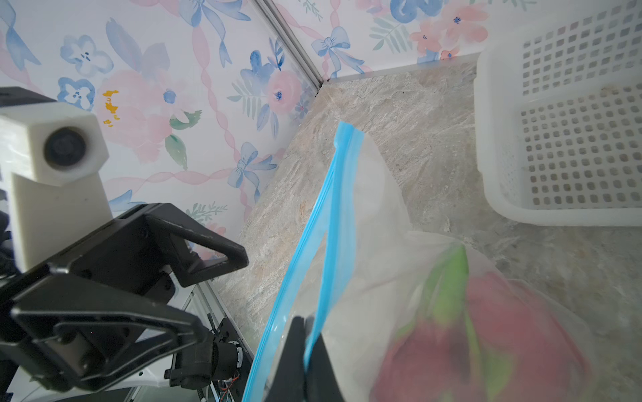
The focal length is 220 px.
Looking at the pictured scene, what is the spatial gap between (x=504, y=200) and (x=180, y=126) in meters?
0.675

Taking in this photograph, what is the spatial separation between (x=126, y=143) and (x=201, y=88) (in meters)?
0.223

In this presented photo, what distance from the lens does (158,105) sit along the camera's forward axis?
1.818 ft

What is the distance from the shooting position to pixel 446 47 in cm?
48.8

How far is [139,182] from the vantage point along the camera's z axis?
0.565 m

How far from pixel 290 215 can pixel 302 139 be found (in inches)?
9.90

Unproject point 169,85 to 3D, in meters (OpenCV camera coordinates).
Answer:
(-0.342, -0.266, 0.559)

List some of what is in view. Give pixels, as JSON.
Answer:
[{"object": "blue zip strip", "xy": [334, 195]}]

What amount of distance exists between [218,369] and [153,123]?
1.767ft

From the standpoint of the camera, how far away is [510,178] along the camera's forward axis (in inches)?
11.67

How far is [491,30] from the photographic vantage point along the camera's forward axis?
42.3 centimetres

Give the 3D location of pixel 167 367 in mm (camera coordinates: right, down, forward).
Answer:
(-233, 261, 377)

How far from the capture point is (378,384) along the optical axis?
0.264m

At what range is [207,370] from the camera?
0.416m

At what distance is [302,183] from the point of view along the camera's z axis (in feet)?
2.044

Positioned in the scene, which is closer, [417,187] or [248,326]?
[417,187]

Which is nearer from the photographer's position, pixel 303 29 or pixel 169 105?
pixel 169 105

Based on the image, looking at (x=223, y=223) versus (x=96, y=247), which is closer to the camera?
(x=96, y=247)
